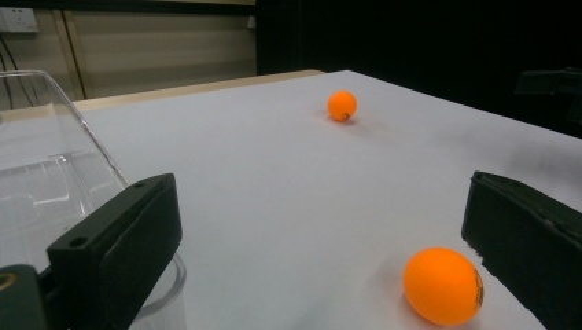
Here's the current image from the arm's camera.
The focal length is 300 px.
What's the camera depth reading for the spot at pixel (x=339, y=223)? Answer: 234 mm
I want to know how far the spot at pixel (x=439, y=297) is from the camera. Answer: 152 mm
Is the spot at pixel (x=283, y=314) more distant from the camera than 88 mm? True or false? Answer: true
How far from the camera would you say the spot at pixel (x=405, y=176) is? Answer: 306 mm
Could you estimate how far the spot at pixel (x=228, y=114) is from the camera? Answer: 396 mm
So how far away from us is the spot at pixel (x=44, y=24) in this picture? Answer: 1137 mm
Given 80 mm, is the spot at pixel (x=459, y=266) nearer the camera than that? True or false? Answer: false
